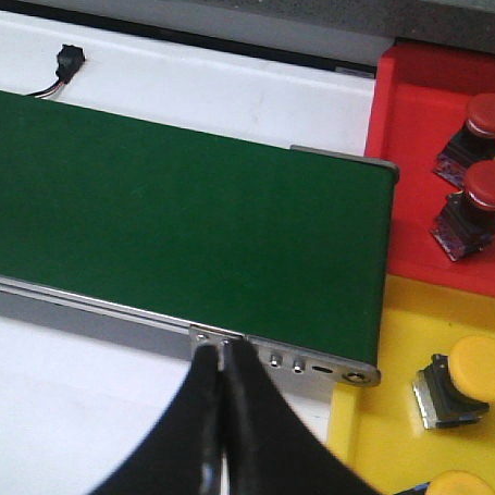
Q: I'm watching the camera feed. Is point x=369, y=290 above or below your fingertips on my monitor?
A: Above
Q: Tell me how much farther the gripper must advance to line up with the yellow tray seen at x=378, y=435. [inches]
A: 7.2 in
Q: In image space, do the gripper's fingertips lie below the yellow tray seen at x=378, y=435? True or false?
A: False
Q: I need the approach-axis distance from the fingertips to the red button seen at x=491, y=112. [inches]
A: 12.1 in
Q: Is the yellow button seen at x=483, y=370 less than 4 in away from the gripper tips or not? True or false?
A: False
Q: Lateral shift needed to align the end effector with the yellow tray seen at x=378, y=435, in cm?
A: 9.7 cm right
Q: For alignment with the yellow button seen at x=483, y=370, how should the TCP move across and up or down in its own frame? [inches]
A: 5.4 in right, 3.9 in down
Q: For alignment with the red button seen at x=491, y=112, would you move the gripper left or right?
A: Right
